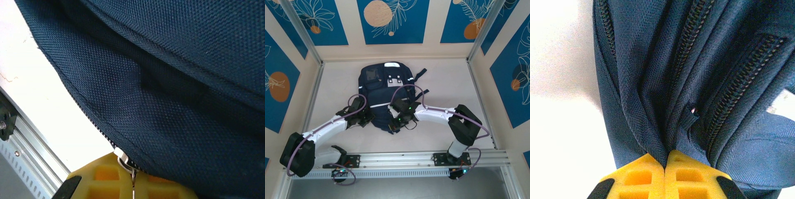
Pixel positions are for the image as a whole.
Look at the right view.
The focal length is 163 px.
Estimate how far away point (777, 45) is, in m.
0.066
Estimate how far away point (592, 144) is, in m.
0.122
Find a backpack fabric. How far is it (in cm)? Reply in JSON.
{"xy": [654, 82], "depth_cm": 8.7}
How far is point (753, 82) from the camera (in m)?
0.074
